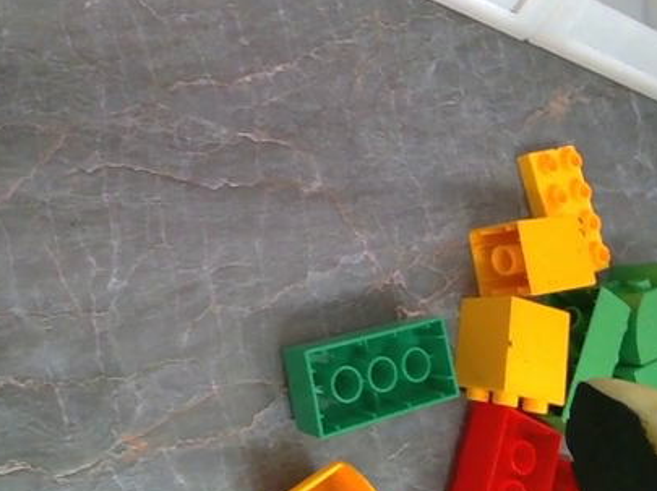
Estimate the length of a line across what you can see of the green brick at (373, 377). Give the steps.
Real size ≈ 6.8 cm
Endpoints: (289, 396), (452, 360)
Size in the image = √((452 − 289)² + (396 − 360)²) = 167 px
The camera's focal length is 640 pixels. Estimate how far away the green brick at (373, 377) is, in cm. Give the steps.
Distance from the camera = focal length × real size ÷ size in the image = 640 × 6.8 ÷ 167 = 26.1 cm
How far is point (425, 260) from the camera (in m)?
0.286
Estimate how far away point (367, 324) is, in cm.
26.8
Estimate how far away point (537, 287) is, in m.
0.266
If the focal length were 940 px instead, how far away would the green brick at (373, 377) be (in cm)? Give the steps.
Distance from the camera = focal length × real size ÷ size in the image = 940 × 6.8 ÷ 167 = 38.3 cm
